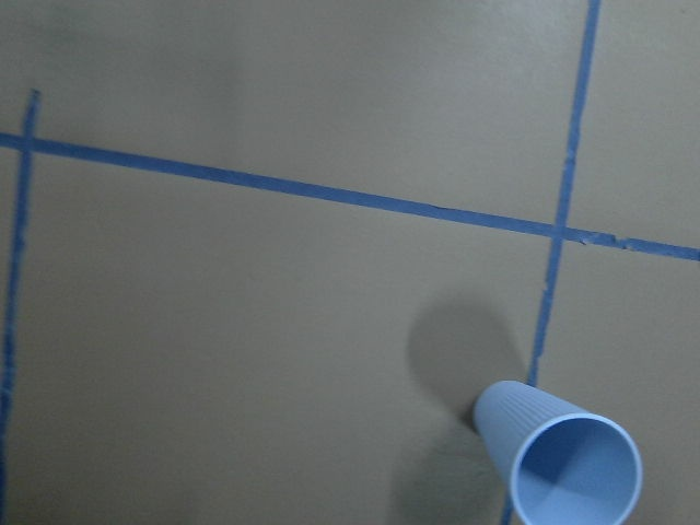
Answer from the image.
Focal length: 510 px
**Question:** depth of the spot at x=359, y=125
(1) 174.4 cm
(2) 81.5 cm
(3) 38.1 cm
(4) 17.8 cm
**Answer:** 3

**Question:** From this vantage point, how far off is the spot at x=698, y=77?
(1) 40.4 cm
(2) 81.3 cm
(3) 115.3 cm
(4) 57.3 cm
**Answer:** 1

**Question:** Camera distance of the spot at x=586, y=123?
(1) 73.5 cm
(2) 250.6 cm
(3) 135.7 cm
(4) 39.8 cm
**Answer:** 4

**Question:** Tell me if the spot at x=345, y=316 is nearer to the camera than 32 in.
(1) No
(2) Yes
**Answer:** 2

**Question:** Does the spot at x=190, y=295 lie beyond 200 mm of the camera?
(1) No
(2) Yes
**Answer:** 2

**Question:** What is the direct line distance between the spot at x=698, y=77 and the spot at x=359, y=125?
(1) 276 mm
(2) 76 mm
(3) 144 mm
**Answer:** 1

